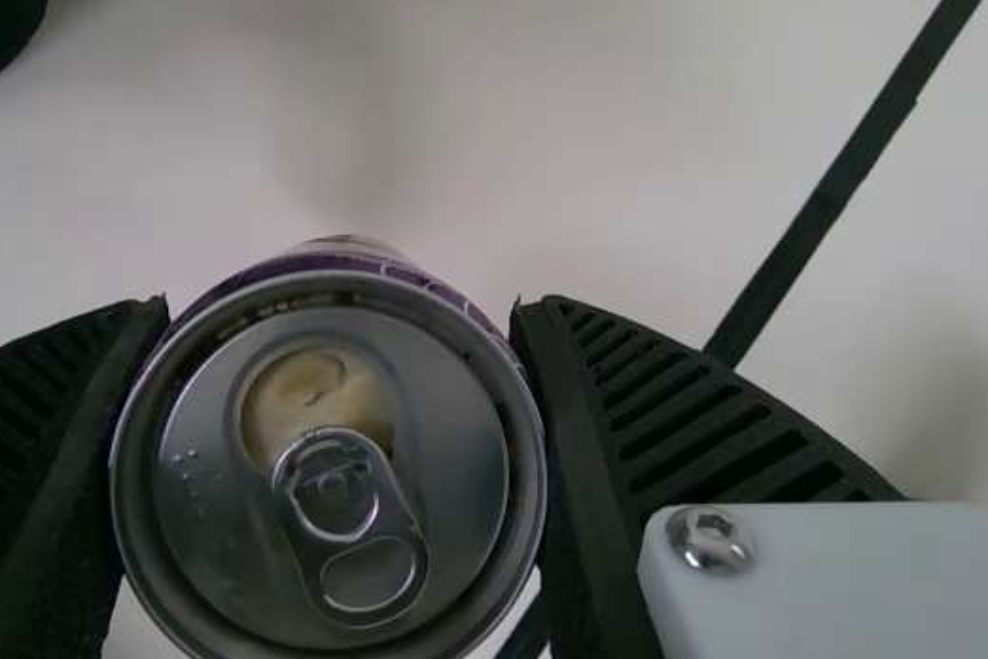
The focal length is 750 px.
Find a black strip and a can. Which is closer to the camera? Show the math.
Black strip: pixel (894, 105), depth ≈ 37.8 cm
Can: pixel (330, 464), depth ≈ 9.2 cm
Depths: 9.2 < 37.8
Closer: can
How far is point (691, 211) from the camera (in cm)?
35.9
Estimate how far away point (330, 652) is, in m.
0.095
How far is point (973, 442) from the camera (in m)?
0.374
